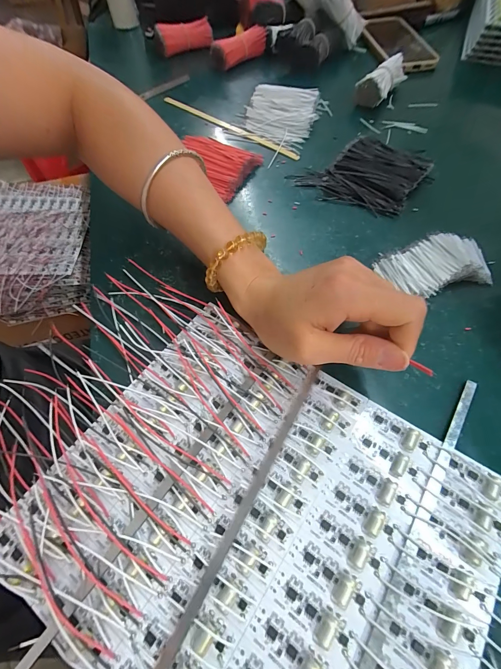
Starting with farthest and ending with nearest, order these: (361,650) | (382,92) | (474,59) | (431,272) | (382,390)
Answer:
1. (474,59)
2. (382,92)
3. (431,272)
4. (382,390)
5. (361,650)

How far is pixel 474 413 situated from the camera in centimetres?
19.6

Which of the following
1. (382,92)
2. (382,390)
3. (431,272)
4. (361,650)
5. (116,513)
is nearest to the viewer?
(361,650)

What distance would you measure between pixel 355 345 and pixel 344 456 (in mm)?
71

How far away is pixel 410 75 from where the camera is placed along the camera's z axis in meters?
0.40

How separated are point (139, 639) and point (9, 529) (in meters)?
0.09

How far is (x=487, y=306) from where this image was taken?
241 millimetres

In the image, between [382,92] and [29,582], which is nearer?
[29,582]

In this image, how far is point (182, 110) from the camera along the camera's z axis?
0.41 metres

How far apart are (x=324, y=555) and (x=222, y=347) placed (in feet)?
0.45

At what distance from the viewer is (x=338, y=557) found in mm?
162

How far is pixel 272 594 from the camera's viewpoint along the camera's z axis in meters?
0.15

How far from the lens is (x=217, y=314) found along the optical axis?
0.23m

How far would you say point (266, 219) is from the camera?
0.30m

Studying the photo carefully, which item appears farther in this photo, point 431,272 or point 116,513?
point 431,272

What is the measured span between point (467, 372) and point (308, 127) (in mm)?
320

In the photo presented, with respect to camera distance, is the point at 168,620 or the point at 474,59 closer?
the point at 168,620

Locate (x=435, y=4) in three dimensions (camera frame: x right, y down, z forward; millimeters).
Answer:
(278, -496, 455)

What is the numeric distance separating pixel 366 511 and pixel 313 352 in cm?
9.5

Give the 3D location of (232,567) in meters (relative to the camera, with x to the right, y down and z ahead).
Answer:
(-0.010, 0.124, 0.161)

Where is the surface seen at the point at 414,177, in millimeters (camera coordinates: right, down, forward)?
(159, -152, 293)

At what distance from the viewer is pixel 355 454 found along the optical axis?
7.39 inches

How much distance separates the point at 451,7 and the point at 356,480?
0.70 meters
